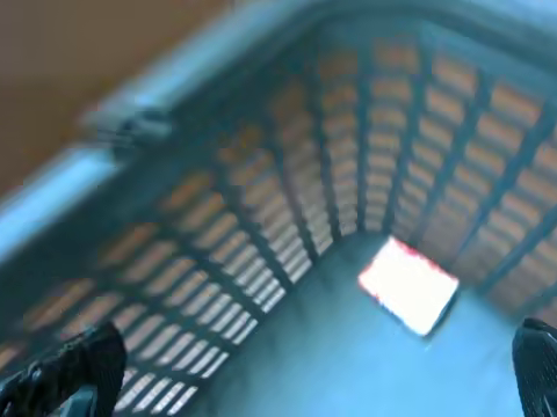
[request] Compute the distance from the fingertips to the red-and-white packet. Round it.
[reply] The red-and-white packet is 26 cm away.
